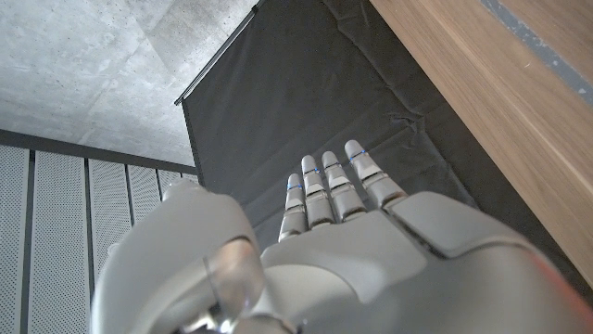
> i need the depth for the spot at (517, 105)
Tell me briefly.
From where the picture was taken, the spot at (517, 105) is about 29.1 cm away.
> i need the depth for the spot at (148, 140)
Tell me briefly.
From where the picture was taken, the spot at (148, 140) is about 134.6 cm away.
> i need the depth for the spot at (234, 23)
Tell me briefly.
From where the picture was taken, the spot at (234, 23) is about 96.4 cm away.
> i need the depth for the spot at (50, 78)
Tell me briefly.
From where the picture was taken, the spot at (50, 78) is about 94.5 cm away.
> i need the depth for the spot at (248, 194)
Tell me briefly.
From where the picture was taken, the spot at (248, 194) is about 74.9 cm away.
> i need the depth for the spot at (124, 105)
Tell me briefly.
From where the picture was taken, the spot at (124, 105) is about 112.8 cm away.
